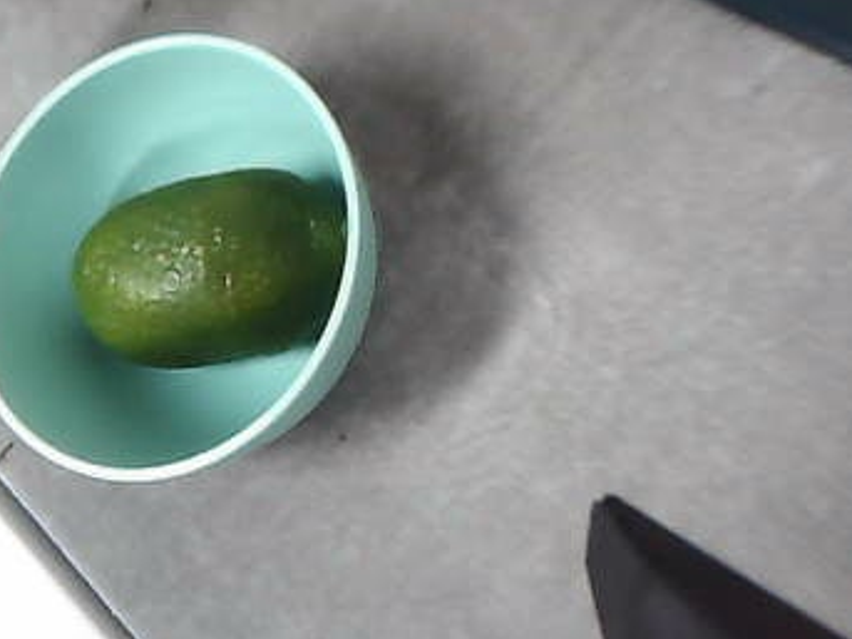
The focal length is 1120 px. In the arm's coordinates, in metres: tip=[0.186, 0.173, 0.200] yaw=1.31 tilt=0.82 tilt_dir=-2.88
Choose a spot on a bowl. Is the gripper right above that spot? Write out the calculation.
Bowl: pixel (33, 329)
Where the gripper would land: (615, 596)
Offset right in the picture ≈ -0.145 m
Offset up in the picture ≈ 0.071 m
Picture right, in the arm's axes = (cos(yaw), sin(yaw)) = (cos(1.31), sin(1.31)) = (0.258, 0.966)
Picture up, in the arm's axes = (-sin(yaw), cos(yaw)) = (-0.966, 0.258)
Move = offset right · picture right + offset up · picture up = -0.145 · (0.258, 0.966) + 0.071 · (-0.966, 0.258) = (-0.106, -0.122) m
Goal = tip + move = (0.186, 0.173) + (-0.106, -0.122) = (0.080, 0.051) m
Distance to move = √((-0.106)² + (-0.122)²) = 0.162 m
Lined up (within 0.02 m)? 0.162 ≥ 0.02, so no
